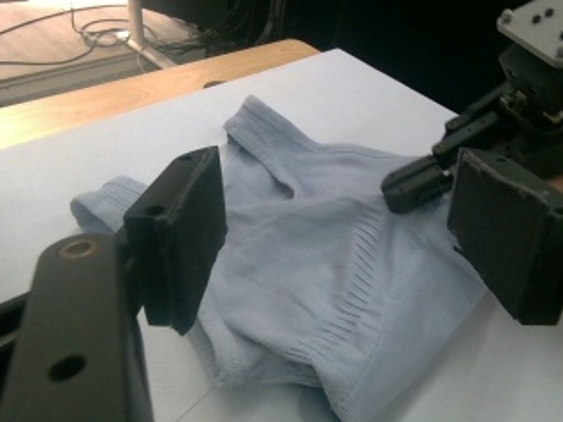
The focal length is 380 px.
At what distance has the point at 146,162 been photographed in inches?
15.22

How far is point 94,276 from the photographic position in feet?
0.221

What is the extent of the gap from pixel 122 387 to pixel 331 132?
1.495ft

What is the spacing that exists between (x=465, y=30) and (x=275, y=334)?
128.8 cm

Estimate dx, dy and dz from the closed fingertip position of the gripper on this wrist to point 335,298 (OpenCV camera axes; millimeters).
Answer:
(22, 61, 140)

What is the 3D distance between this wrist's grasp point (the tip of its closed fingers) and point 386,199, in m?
0.157

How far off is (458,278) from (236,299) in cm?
15.0

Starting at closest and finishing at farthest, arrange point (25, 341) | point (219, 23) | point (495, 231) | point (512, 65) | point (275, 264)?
point (25, 341), point (495, 231), point (512, 65), point (275, 264), point (219, 23)

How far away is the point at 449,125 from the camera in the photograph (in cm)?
26.0

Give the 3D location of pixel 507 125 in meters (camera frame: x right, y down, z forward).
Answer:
(0.150, -0.057, 0.240)

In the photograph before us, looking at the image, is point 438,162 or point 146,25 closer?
point 438,162

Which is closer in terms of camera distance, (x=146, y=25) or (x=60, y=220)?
(x=60, y=220)

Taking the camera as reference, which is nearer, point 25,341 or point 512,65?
point 25,341

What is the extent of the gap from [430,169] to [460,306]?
3.69 inches

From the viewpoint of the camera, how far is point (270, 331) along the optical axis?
23.5 centimetres

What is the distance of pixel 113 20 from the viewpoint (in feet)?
6.718

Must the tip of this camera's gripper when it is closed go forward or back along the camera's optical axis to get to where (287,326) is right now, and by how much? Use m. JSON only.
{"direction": "forward", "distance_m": 0.131}

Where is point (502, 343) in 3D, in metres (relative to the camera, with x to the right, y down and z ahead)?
(0.183, 0.110, 0.301)

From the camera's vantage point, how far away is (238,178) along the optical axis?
39.0cm

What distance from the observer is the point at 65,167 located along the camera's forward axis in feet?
1.198

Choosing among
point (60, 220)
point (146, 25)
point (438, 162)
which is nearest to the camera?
point (438, 162)

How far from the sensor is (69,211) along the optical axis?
33.0 centimetres

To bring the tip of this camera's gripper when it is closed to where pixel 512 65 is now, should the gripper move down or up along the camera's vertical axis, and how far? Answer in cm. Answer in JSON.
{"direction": "up", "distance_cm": 8.1}

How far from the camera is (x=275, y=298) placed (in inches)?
10.21

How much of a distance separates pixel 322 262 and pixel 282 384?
8.6 cm

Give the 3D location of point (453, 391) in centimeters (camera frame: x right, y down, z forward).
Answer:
(12.5, 13.1, 26.7)

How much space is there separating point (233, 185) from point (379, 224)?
6.50 inches
